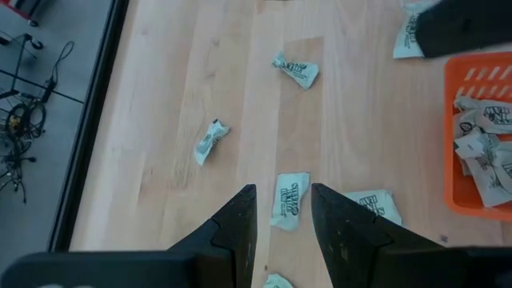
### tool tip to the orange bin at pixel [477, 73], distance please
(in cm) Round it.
19 centimetres

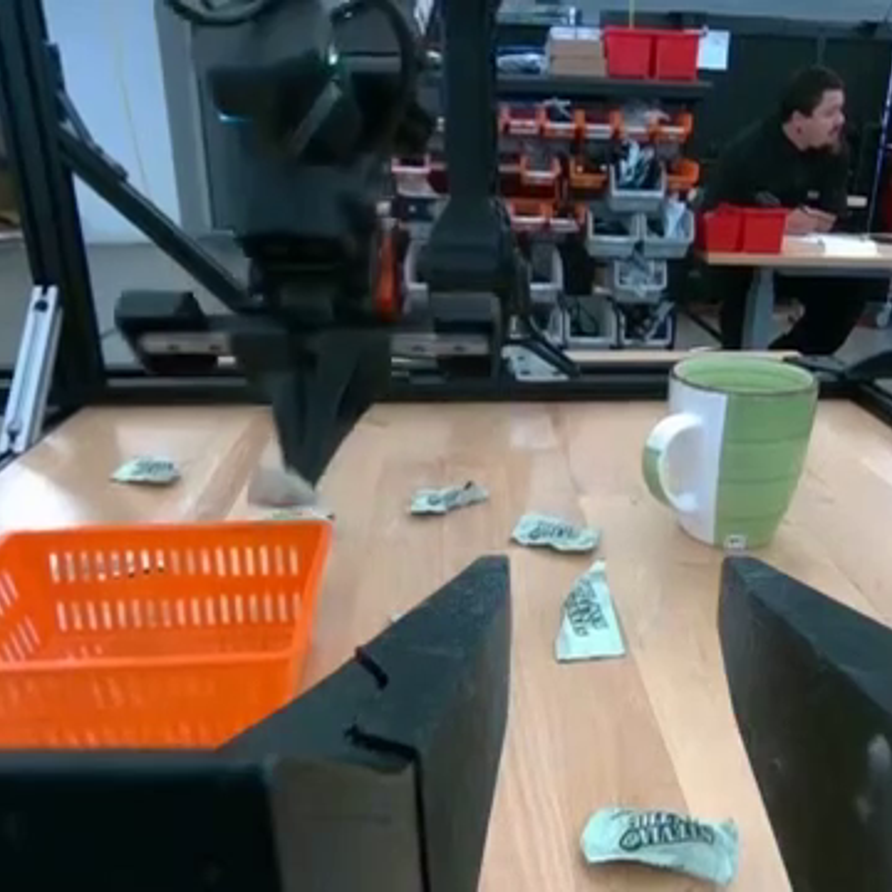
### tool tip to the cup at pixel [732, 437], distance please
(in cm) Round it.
36 centimetres

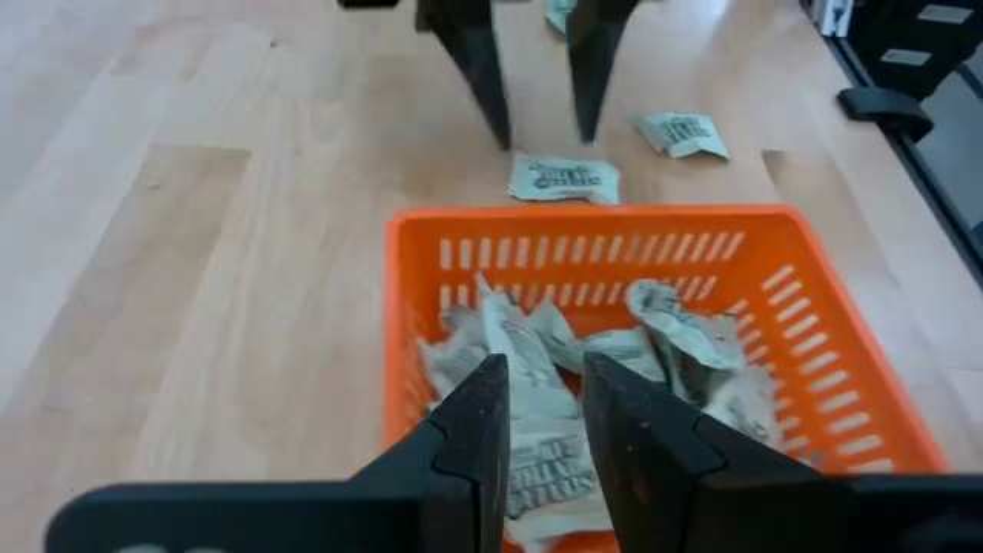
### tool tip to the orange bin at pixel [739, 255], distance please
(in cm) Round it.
13 centimetres

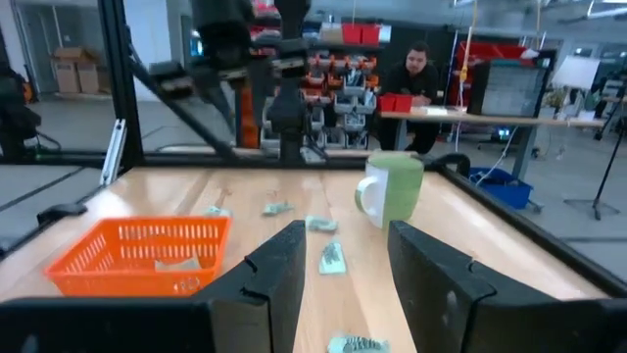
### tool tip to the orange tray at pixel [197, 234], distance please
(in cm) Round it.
32 centimetres

